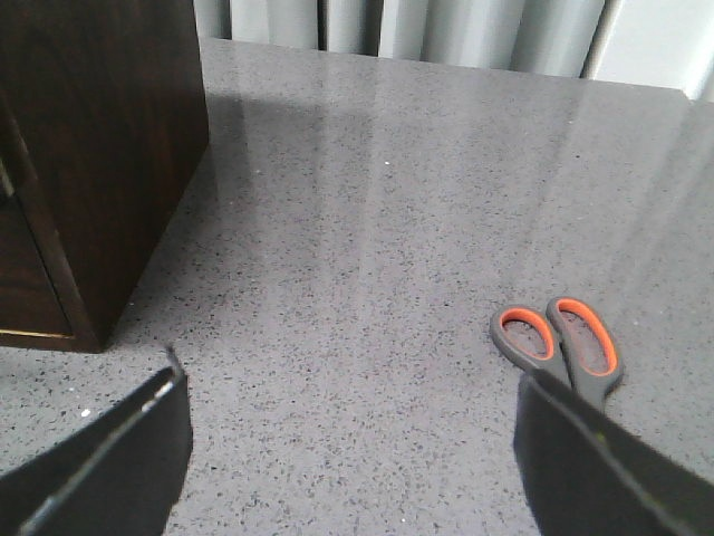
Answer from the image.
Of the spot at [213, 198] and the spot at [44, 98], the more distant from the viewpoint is the spot at [213, 198].
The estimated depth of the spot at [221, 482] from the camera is 277 mm.
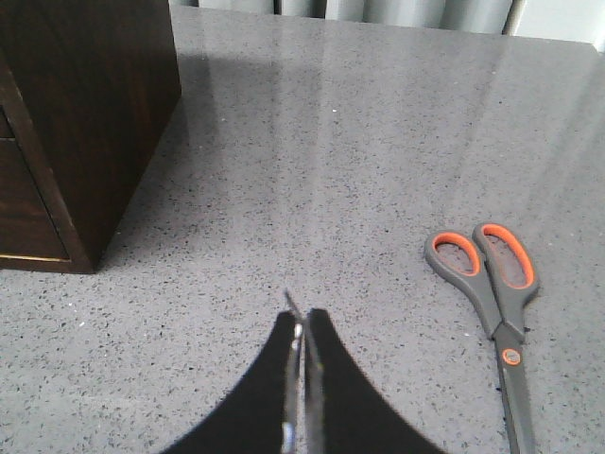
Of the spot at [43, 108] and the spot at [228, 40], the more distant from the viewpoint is the spot at [228, 40].
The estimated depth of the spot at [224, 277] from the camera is 334 mm.
